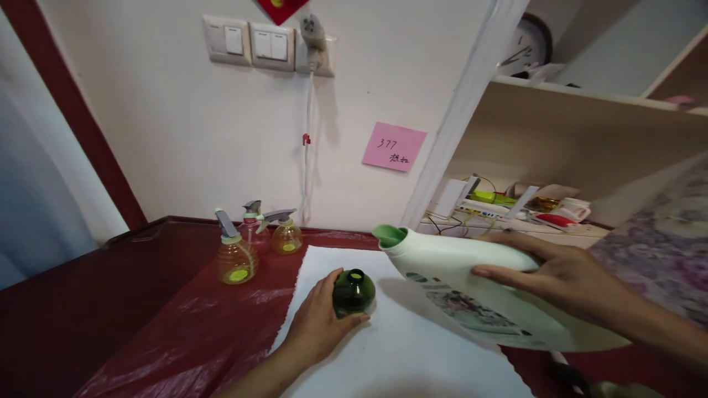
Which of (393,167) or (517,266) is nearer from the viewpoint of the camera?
(517,266)

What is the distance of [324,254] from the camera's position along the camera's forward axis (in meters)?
0.481

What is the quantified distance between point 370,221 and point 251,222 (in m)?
0.356

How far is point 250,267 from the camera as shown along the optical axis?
393mm

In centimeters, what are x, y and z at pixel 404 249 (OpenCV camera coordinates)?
(7.3, 8.9, 22.8)

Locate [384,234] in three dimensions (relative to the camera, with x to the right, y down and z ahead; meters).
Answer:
(0.054, 0.072, 0.260)

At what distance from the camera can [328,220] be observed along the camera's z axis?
590mm

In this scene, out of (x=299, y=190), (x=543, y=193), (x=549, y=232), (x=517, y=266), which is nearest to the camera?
(x=517, y=266)

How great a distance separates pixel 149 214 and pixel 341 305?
72.3 centimetres

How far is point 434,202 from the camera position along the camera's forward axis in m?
0.630

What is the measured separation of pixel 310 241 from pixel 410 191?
0.370m

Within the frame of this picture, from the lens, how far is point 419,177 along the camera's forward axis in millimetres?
511

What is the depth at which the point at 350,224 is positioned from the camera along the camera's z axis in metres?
0.602

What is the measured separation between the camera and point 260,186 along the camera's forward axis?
20.00 inches

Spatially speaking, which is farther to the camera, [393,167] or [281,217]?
[393,167]

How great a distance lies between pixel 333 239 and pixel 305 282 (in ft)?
0.649

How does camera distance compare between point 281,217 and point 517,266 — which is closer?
point 517,266

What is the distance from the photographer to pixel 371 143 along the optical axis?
460mm

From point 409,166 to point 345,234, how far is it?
34.8cm

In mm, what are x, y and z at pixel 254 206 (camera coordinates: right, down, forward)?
(-233, 26, 433)

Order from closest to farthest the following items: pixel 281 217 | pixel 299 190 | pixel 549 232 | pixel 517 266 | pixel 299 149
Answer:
pixel 517 266 → pixel 281 217 → pixel 299 149 → pixel 299 190 → pixel 549 232

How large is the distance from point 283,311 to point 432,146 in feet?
1.938

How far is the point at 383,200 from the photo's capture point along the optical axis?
1.813 ft
